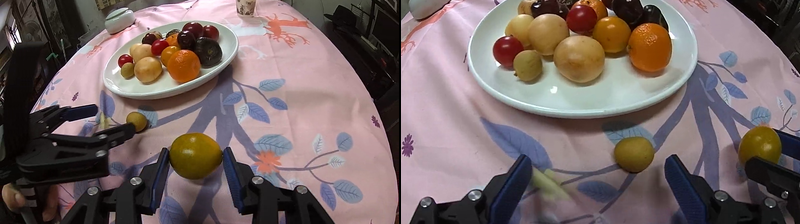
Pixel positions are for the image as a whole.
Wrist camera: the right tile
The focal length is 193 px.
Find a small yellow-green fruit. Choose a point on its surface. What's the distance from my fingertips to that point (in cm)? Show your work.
Where the fingertips would meet: pixel (597, 154), depth ≈ 13.1 cm
Small yellow-green fruit: pixel (634, 154), depth ≈ 12.3 cm
Forward = object depth − fingertip depth = 12.3 − 13.1 = -0.8 cm
Right of the fingertips ≈ 2.4 cm
Down from the fingertips ≈ -0.1 cm
Total distance = √(forward² + right² + down²) = √((-0.8)² + 2.4² + (-0.1)²) = 2.5 cm
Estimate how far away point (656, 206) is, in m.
0.119
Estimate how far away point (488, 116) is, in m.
0.154
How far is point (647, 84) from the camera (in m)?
0.174
